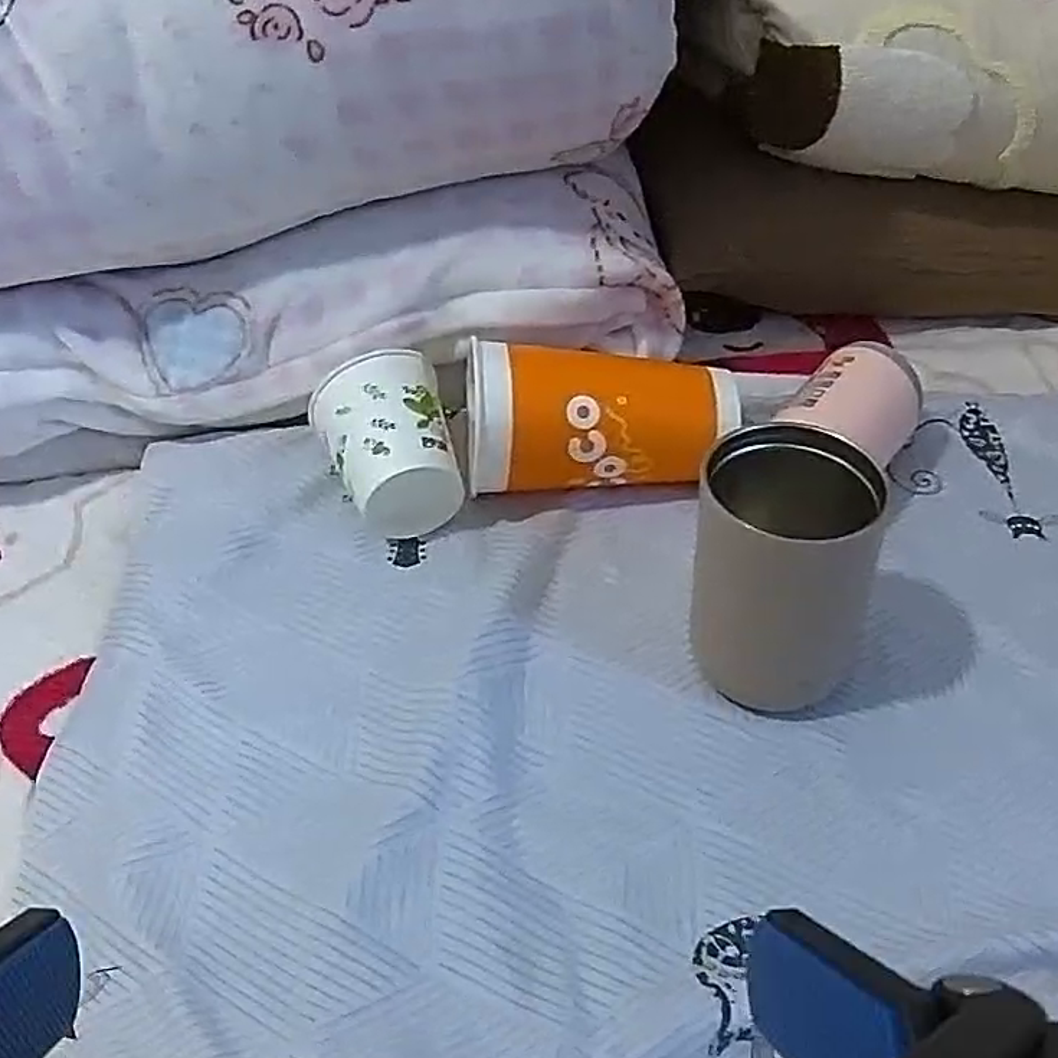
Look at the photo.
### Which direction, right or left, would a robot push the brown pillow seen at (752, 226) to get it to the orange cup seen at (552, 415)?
Left.

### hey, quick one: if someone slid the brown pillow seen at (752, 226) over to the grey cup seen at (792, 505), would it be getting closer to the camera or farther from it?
Closer.

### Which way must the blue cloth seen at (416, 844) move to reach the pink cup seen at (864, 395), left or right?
Right.

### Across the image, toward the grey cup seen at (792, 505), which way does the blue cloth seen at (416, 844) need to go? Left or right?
Right.

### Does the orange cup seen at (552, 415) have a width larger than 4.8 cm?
Yep.

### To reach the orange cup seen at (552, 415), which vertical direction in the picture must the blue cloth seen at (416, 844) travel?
Up.

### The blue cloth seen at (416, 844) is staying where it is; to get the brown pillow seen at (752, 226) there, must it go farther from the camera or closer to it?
Closer.

